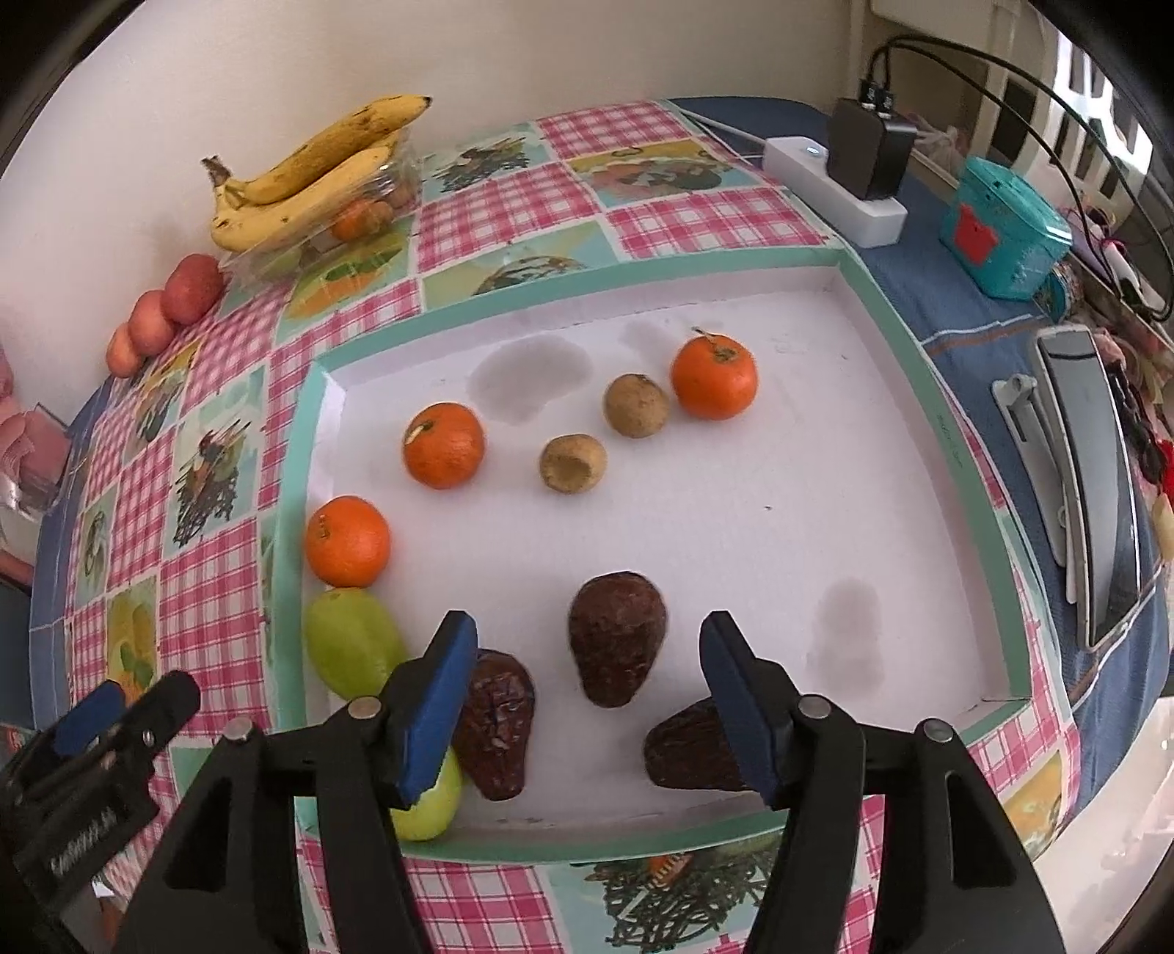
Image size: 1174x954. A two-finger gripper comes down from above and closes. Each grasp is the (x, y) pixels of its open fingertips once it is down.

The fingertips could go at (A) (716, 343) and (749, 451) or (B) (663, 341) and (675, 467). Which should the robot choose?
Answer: A

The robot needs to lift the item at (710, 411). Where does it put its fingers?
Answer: [[680, 342], [734, 460]]

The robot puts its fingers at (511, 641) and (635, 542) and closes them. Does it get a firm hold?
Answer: No

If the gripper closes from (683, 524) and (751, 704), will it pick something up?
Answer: No

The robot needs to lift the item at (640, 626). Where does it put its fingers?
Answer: [[549, 660], [699, 622]]

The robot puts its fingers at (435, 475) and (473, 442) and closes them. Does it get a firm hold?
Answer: No

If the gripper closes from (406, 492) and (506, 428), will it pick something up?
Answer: Yes

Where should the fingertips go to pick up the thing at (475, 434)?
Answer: [[406, 503], [503, 415]]

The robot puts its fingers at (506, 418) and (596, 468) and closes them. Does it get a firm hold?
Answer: No

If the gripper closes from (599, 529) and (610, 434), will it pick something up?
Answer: No

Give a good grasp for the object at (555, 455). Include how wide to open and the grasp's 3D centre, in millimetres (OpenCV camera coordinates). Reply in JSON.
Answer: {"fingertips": [[528, 450], [630, 500]], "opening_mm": 49, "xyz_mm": [-3, -12, 181]}

